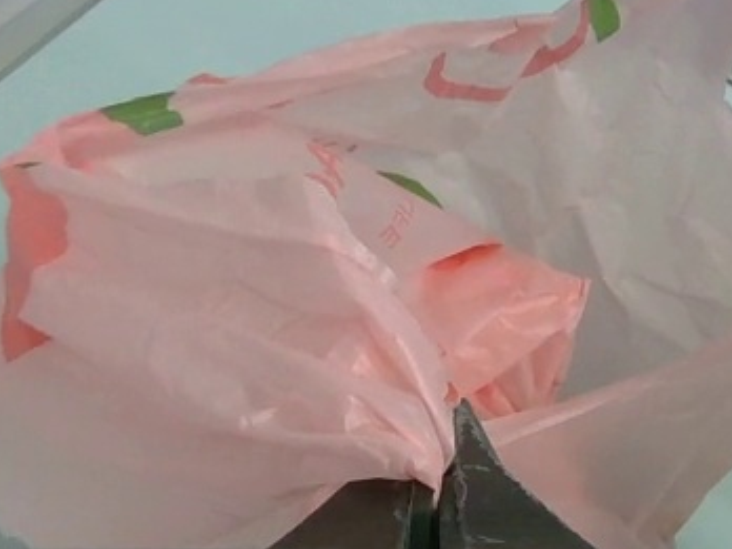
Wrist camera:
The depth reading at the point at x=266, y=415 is 130mm.
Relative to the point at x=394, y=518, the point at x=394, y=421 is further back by 30mm.
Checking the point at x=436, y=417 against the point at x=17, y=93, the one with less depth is the point at x=436, y=417.
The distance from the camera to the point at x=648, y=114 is 306mm.
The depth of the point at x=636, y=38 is 304mm.
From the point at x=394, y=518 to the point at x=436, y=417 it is 34mm.
